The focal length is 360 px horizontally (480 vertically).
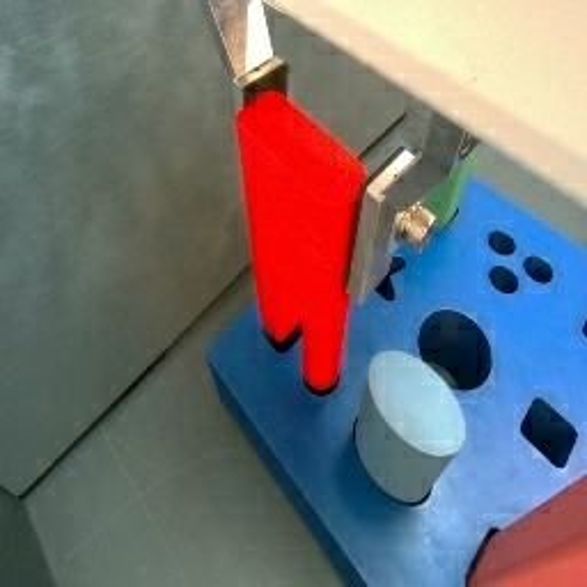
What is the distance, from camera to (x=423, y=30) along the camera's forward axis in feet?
0.206

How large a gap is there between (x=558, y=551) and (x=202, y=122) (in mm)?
287

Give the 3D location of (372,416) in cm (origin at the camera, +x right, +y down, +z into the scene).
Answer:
(3.7, 3.9, 15.6)

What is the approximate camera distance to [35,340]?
23.3 cm

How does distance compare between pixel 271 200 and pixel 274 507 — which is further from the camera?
pixel 274 507

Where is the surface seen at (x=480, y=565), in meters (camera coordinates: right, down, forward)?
(0.087, 0.091, 0.159)

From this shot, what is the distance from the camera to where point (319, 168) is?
0.113 meters

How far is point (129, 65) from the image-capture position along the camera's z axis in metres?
0.261

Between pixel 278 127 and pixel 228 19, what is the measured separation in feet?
0.099

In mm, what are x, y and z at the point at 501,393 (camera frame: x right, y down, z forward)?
(122, 41, 202)

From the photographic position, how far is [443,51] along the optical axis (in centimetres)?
6.1

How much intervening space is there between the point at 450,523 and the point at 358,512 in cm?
4.4

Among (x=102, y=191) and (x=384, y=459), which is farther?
(x=102, y=191)

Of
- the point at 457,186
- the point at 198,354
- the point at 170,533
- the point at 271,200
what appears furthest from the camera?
the point at 198,354

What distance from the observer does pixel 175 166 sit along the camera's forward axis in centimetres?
27.9

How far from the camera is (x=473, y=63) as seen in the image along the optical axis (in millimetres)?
58

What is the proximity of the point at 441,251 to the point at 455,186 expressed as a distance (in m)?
0.034

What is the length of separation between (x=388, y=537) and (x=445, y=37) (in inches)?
6.48

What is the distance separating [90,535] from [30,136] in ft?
0.641

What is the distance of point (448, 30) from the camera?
61mm

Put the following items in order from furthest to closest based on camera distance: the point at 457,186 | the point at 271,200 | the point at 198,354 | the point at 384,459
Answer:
the point at 198,354, the point at 457,186, the point at 384,459, the point at 271,200

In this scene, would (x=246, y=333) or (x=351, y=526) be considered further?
(x=246, y=333)

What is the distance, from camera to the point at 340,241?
11.5 cm
